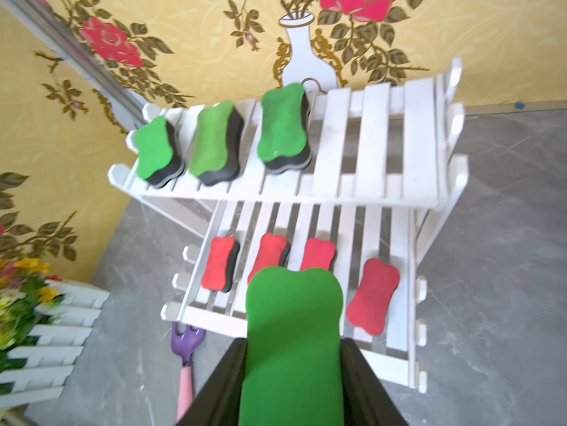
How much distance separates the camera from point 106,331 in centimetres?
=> Approximately 53.0 cm.
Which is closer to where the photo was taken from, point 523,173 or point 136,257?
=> Point 523,173.
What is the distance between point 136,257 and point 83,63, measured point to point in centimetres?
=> Approximately 45.9 cm.
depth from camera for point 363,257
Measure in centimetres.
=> Approximately 29.0 cm.
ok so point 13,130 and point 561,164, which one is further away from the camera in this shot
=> Point 13,130.
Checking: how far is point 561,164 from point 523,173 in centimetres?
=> Approximately 5.4 cm.
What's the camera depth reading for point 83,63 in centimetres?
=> Approximately 59.7 cm.
